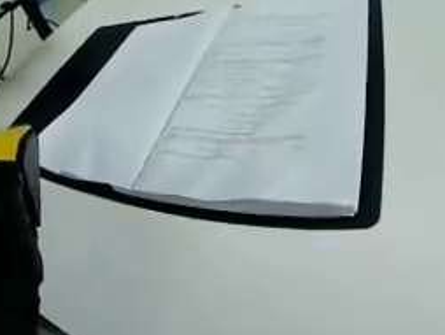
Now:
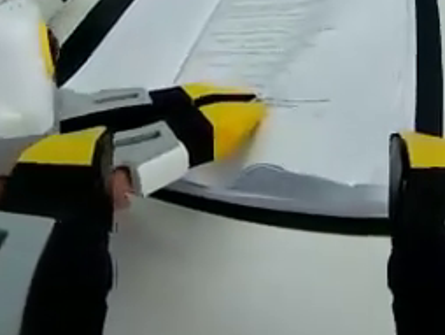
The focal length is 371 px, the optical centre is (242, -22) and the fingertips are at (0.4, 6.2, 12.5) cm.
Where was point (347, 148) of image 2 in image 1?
[314, 174]
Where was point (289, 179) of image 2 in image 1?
[268, 194]
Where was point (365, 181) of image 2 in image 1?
[323, 201]
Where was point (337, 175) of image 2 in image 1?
[303, 197]
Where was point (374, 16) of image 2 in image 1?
[334, 78]
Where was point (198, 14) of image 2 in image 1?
[185, 66]
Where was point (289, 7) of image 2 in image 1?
[265, 63]
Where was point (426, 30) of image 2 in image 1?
[374, 94]
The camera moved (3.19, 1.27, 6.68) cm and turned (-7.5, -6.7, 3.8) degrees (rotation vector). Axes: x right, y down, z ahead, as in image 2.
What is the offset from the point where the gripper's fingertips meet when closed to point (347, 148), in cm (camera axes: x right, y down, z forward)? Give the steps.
Same point in image 1: (314, 174)
Lens distortion: too large to triangulate
Depth by eye ≈ 17.2 cm
Right of the camera ≈ 5.5 cm
Down from the camera ≈ 8.8 cm
From the fingertips = (right, down, depth) − fingertips = (5.5, 8.8, 17.2) − (0.4, 6.2, 12.5) = (5.1, 2.6, 4.7) cm
Would closing now pinch that exact spot? no
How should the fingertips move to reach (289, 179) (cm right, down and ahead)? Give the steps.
Same point in image 1: (268, 194)
Lens distortion: too large to triangulate
Depth by eye ≈ 17.2 cm
Right of the camera ≈ 2.5 cm
Down from the camera ≈ 10.5 cm
From the fingertips = (right, down, depth) − fingertips = (2.5, 10.5, 17.2) − (0.4, 6.2, 12.5) = (2.1, 4.3, 4.7) cm
Would closing now pinch that exact spot? no
